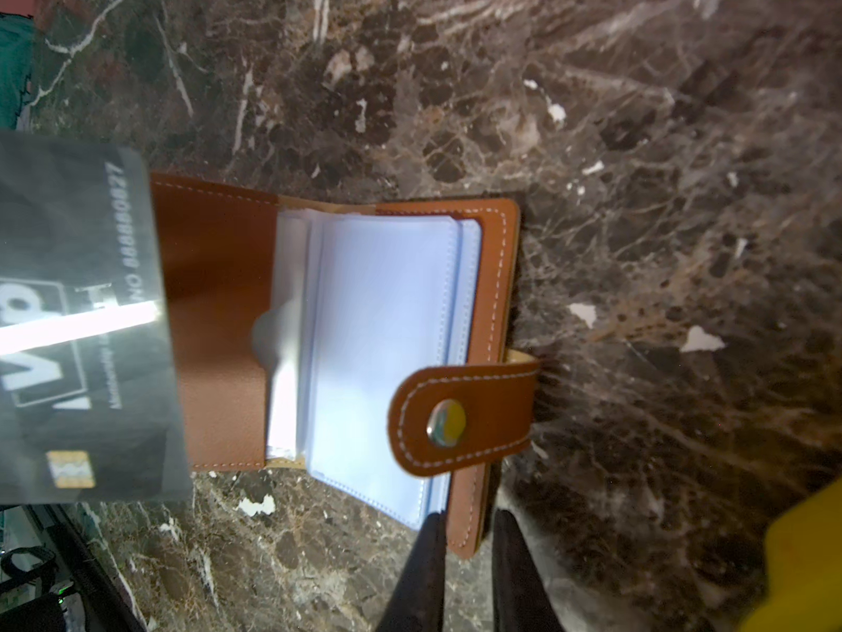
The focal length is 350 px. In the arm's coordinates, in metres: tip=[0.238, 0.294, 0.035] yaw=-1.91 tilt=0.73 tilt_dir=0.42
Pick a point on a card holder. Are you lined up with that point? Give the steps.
Card holder: pixel (214, 220)
Going straight down, the gripper lands at: (487, 508)
Error right in the picture ≈ -0.090 m
Error up in the picture ≈ 0.088 m
Picture right, in the arm's axes = (cos(yaw), sin(yaw)) = (cos(-1.91), sin(-1.91)) = (-0.333, -0.943)
Picture up, in the arm's axes = (-sin(yaw), cos(yaw)) = (0.943, -0.333)
Move = error right × picture right + error up × picture up = -0.090 × (-0.333, -0.943) + 0.088 × (0.943, -0.333) = (0.113, 0.056) m
New position = tip + move = (0.238, 0.294) + (0.113, 0.056) = (0.351, 0.350) m
Distance to move = √(0.113² + 0.056²) = 0.126 m
Lined up (within 0.02 m)? 0.126 ≥ 0.02, so no
